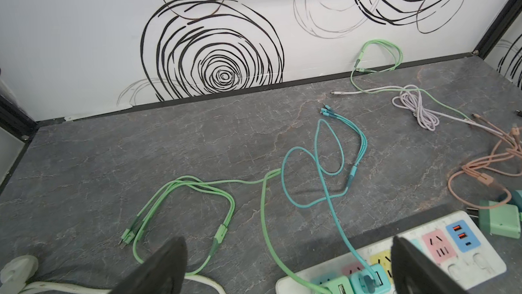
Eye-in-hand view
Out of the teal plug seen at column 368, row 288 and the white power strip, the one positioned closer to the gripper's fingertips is the teal plug.
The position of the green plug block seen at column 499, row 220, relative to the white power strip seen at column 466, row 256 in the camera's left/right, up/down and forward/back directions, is 73 millimeters to the right, 32 millimeters up and 30 millimeters forward.
